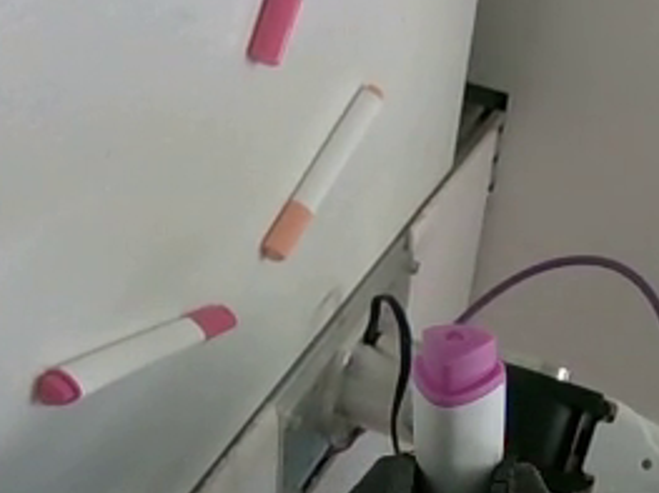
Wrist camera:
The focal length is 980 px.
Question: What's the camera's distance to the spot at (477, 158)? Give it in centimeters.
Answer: The depth is 81.4 centimetres.

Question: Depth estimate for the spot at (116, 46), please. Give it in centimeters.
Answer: About 33.0 centimetres from the camera.

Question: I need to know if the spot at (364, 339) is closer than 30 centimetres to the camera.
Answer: no

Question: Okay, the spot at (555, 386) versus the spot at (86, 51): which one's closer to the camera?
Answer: The nearer one is the spot at (86, 51).

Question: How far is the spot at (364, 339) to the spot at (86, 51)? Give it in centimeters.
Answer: ~35.6 centimetres

